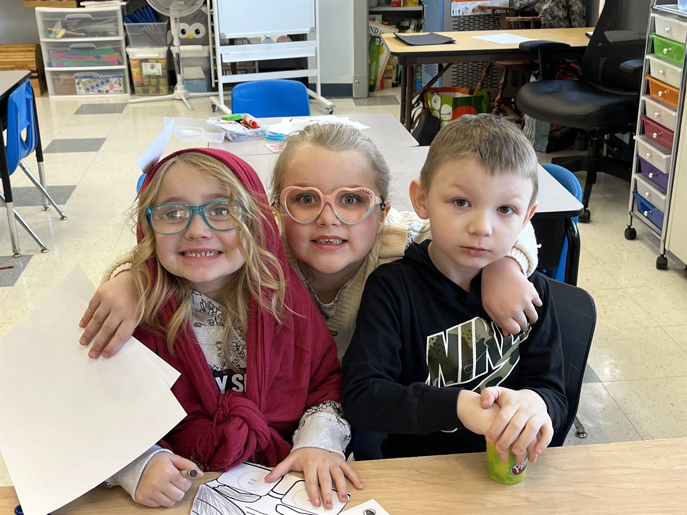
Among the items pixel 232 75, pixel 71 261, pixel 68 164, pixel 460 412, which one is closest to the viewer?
pixel 460 412

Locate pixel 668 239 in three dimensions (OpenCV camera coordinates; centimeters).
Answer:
(139, -8, 293)

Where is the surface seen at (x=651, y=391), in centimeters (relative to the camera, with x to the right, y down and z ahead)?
(99, 43, 220)

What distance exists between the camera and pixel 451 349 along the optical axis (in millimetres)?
1064

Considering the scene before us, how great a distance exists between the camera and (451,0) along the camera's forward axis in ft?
17.3

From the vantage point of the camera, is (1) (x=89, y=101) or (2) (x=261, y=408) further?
(1) (x=89, y=101)

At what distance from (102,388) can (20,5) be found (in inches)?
259

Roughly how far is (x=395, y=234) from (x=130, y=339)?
49cm

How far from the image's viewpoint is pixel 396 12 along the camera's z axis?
631 cm

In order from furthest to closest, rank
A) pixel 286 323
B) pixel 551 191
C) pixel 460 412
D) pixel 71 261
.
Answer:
pixel 71 261
pixel 551 191
pixel 286 323
pixel 460 412

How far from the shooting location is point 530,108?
12.0 feet

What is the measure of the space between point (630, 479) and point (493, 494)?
172 millimetres

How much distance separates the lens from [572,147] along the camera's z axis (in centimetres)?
466

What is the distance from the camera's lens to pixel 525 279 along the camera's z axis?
1.07 meters

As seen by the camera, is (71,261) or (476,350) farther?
(71,261)

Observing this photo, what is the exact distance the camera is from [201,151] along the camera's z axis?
102 centimetres

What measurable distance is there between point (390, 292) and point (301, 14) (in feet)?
15.6

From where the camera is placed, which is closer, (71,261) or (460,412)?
(460,412)

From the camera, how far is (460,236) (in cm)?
99

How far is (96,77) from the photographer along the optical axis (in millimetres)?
6105

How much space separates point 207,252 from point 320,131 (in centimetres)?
32

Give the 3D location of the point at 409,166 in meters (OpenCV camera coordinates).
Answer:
(0.21, -0.29, 2.17)

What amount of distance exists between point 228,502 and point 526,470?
377 mm
